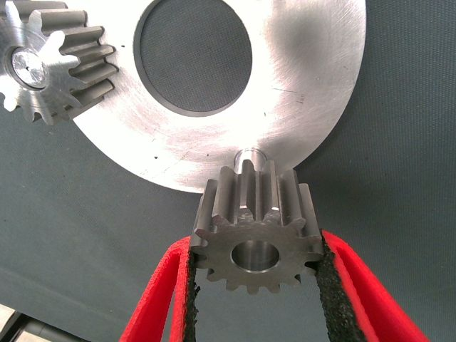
- Give me the depth of the toothed steel gear.
- 8.1cm
- how wide would u say the toothed steel gear is
- 4.5cm
